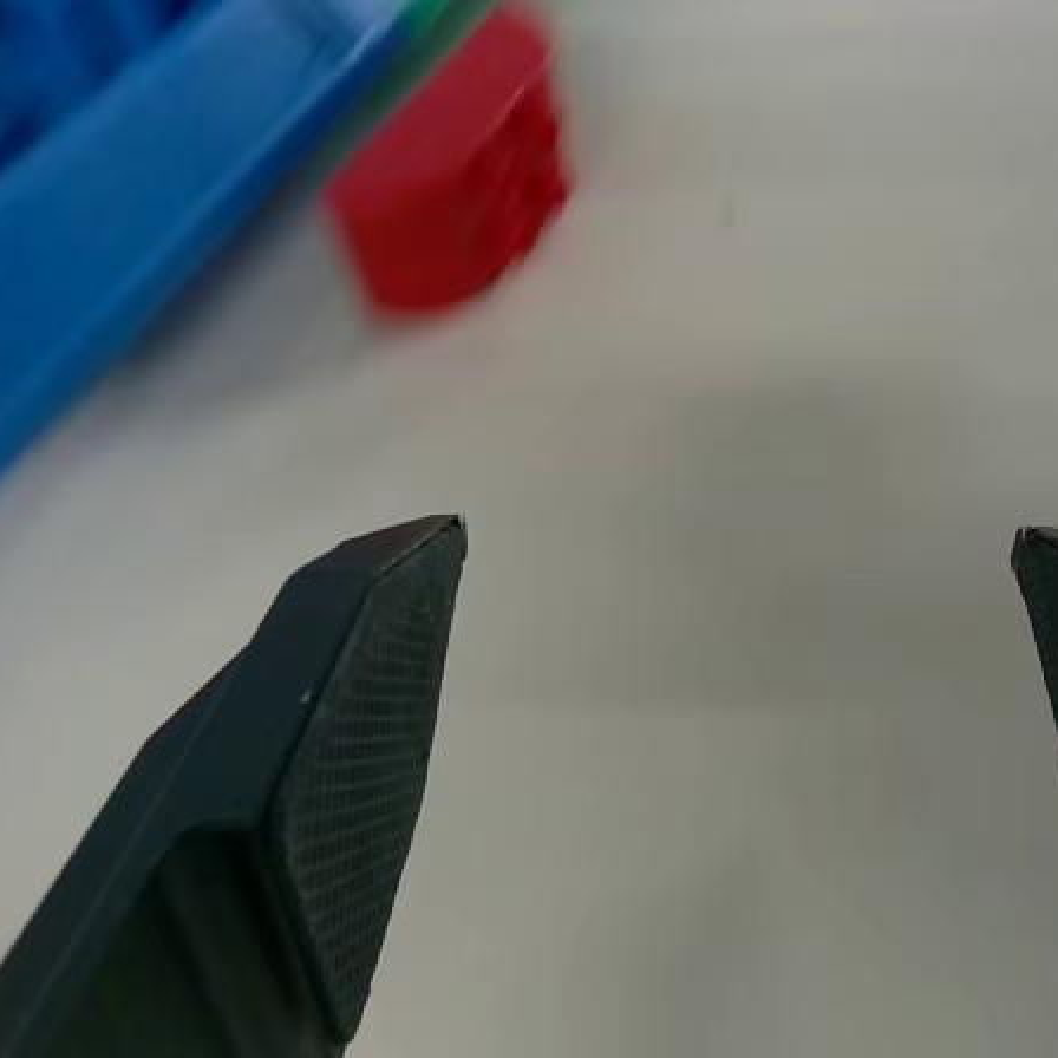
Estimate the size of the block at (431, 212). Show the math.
True span ≈ 5.7 cm
Edge pixels: (362, 285), (553, 85)
Apparent span = √((553 - 362)² + (285 - 85)²) = 277 px
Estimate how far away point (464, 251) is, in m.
0.184
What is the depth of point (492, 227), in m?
0.187
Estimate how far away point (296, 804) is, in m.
0.060
